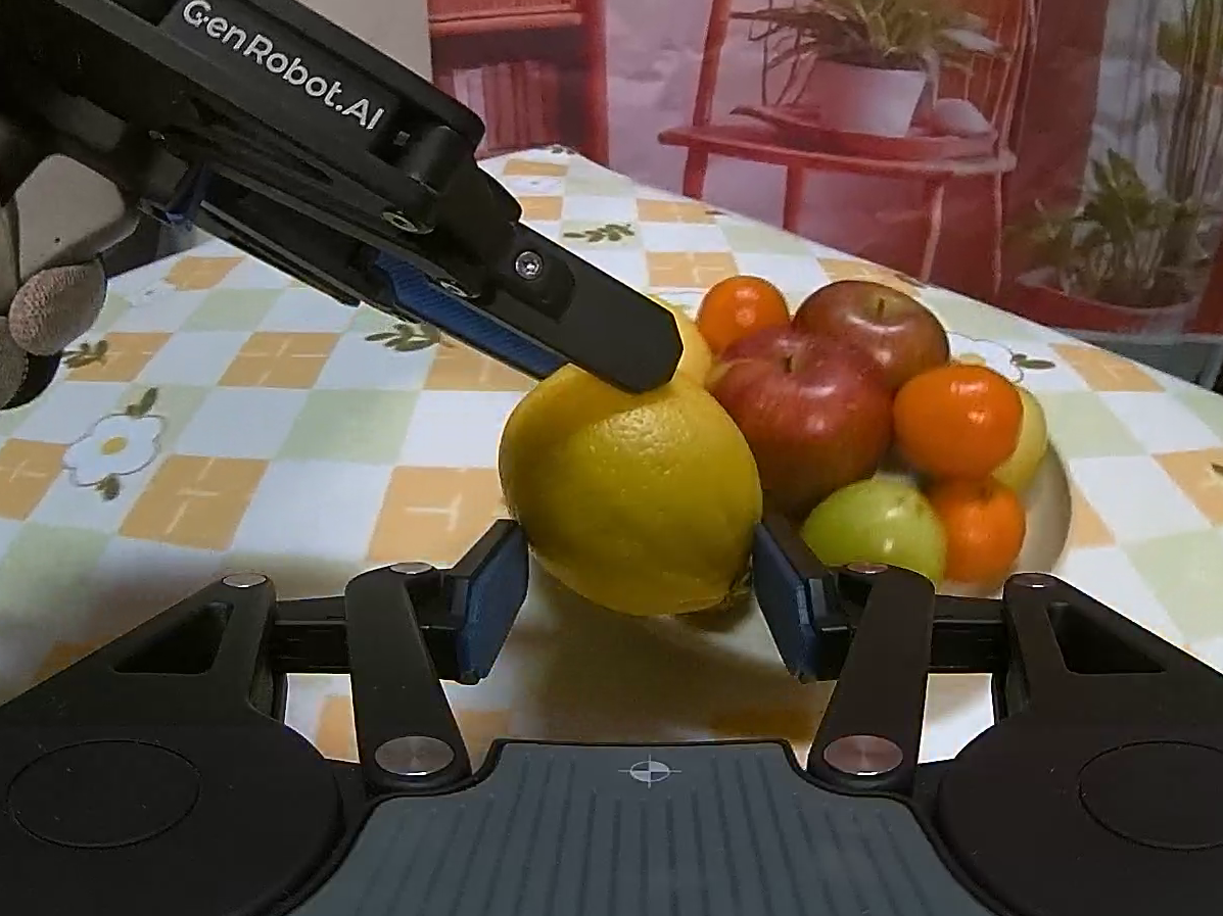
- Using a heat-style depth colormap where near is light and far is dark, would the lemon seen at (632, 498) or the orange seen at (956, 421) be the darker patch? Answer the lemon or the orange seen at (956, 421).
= the orange
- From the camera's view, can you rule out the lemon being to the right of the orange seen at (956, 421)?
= yes
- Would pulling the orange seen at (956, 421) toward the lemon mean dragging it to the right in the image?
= no
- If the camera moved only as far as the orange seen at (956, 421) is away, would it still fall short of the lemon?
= no
